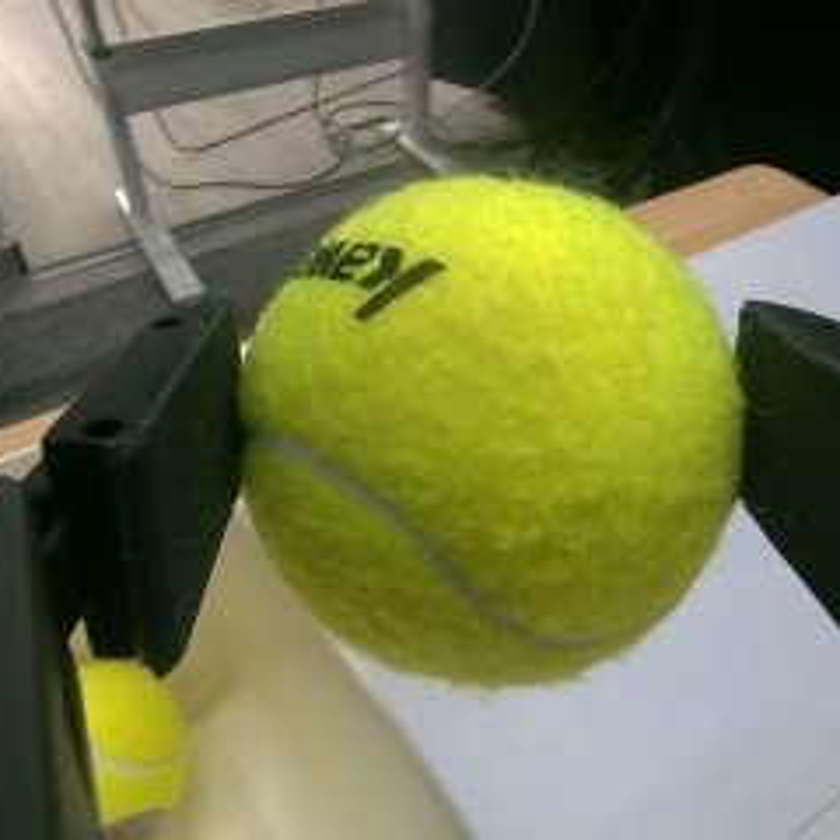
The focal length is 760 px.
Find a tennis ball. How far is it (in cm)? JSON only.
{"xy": [491, 393], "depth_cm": 6.7}
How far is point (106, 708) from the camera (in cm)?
25.2
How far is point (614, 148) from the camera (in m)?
1.952
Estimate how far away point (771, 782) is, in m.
0.297
